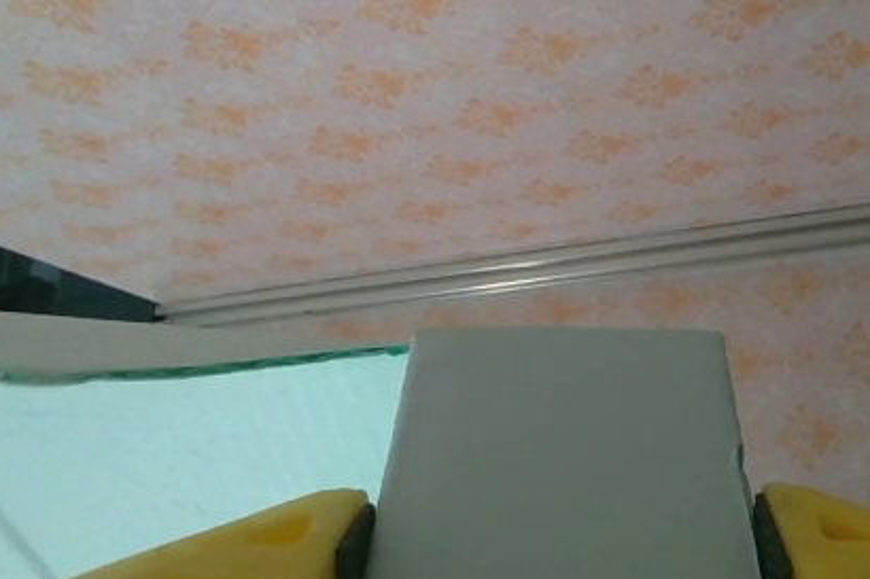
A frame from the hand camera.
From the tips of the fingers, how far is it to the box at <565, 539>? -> 0.9 centimetres
